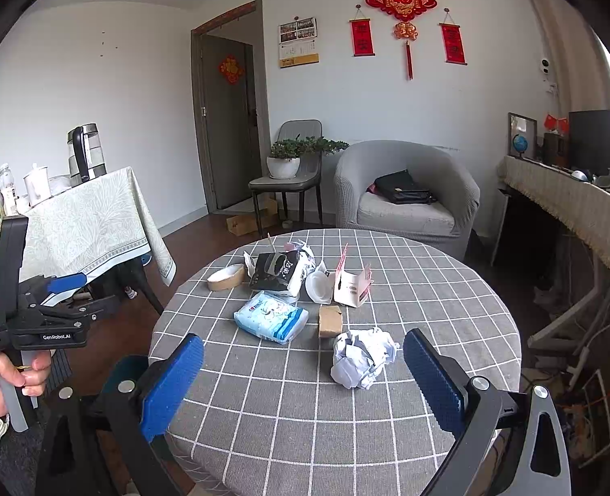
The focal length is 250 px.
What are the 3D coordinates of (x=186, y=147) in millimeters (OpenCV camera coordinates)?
(-1140, -993, 2086)

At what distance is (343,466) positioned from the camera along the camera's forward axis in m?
0.130

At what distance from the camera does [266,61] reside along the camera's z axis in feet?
5.112

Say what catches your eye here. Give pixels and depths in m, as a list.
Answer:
- pale green cloth (93,226): 0.535 m
- black bag (277,271): 0.301 m
- grey armchair (406,218): 1.068 m
- blue tissue pack (271,316): 0.268 m
- crumpled white paper ball (362,358): 0.193 m
- tape roll core (225,277): 0.361 m

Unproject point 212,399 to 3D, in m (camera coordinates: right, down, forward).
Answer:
(-0.086, 0.139, 0.188)

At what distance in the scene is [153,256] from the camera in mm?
735

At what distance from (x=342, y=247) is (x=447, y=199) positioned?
967 mm

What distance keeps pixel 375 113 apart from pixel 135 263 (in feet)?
5.281

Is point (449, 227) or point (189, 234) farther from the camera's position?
point (189, 234)

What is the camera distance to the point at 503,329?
226 mm

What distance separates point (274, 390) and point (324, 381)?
0.047 m

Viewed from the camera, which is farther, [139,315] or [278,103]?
[278,103]

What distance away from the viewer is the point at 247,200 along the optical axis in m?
2.825

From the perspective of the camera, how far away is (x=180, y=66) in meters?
1.696

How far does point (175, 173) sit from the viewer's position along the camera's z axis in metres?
2.046

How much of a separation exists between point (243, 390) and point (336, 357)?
0.306 feet

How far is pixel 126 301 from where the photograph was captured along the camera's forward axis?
1161mm
